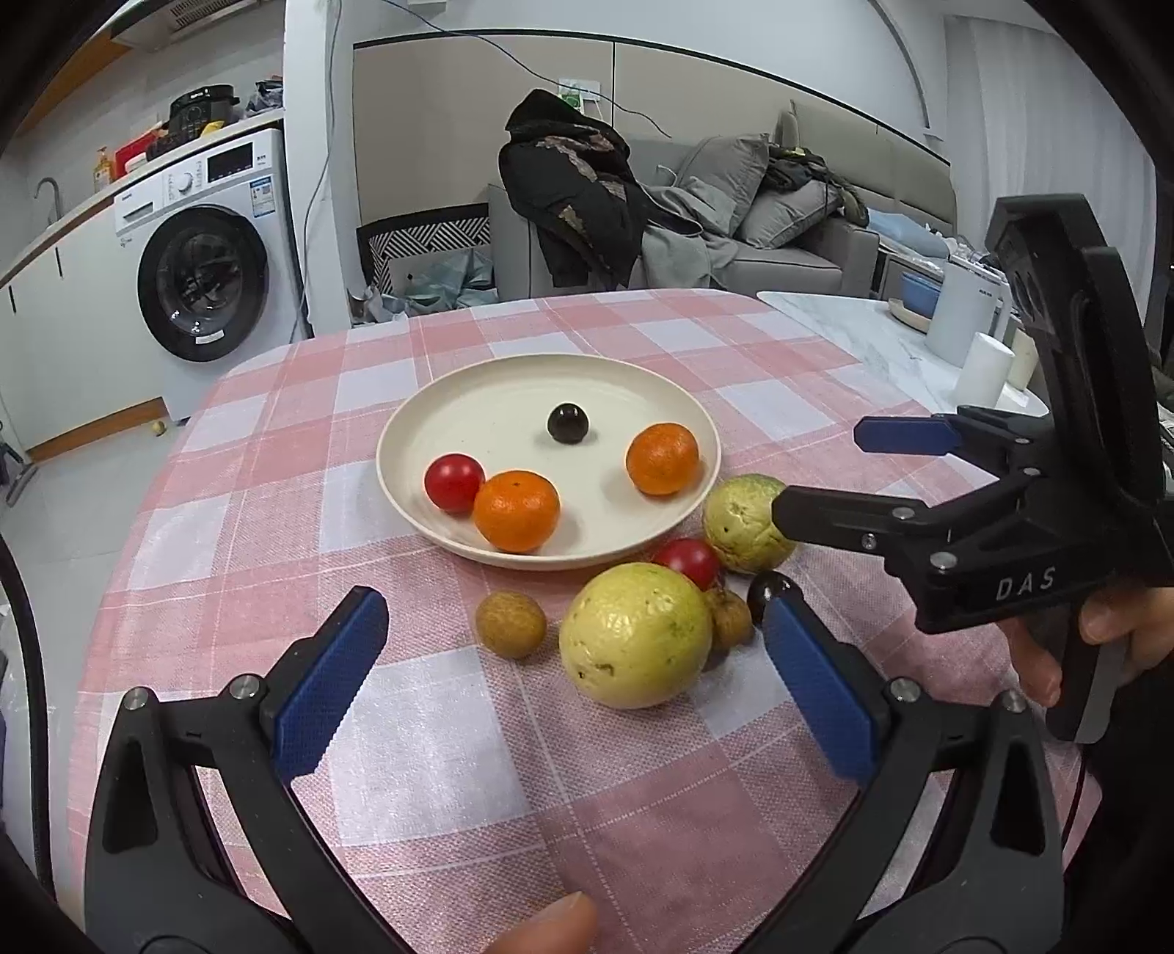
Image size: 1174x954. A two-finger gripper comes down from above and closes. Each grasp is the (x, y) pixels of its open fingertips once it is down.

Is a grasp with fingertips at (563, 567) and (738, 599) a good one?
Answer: No

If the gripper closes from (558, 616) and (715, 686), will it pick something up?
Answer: Yes

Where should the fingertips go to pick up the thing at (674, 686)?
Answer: [[536, 627], [731, 672]]

